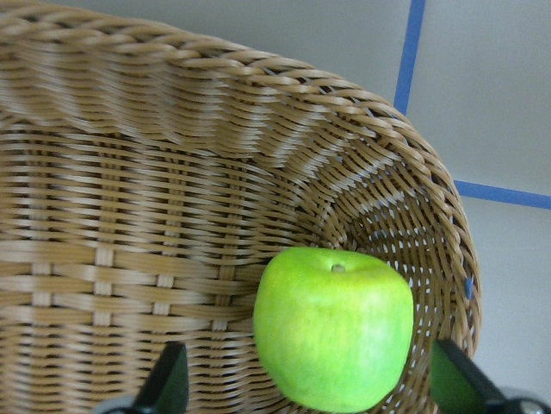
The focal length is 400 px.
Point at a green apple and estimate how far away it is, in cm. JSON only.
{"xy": [333, 314], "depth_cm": 18.4}
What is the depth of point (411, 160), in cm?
19.5
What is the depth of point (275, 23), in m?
0.236
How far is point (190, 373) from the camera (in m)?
0.236
